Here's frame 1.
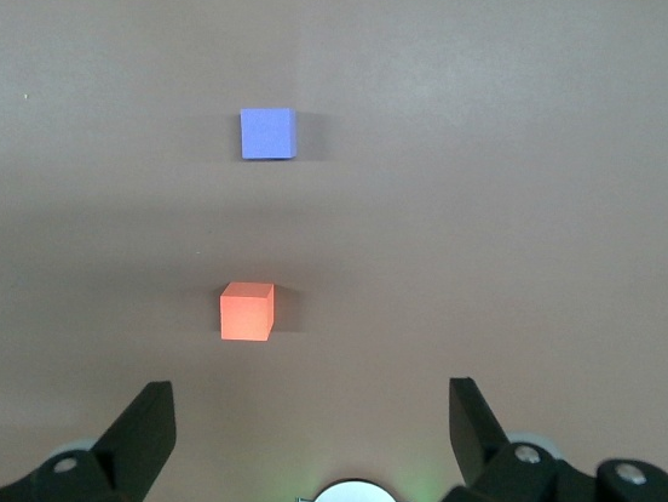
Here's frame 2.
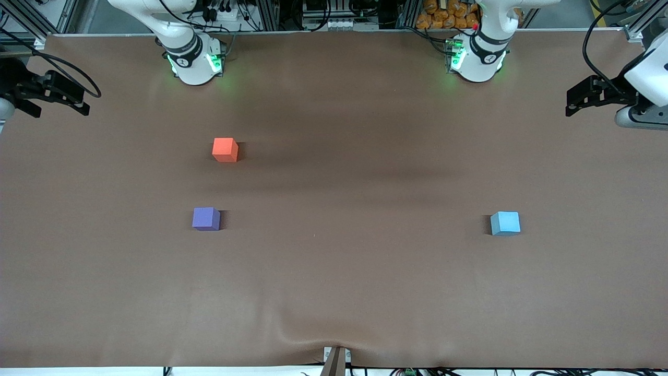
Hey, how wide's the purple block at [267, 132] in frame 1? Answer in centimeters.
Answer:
about 6.7 cm
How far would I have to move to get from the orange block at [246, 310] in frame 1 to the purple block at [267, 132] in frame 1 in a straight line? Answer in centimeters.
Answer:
about 23.3 cm
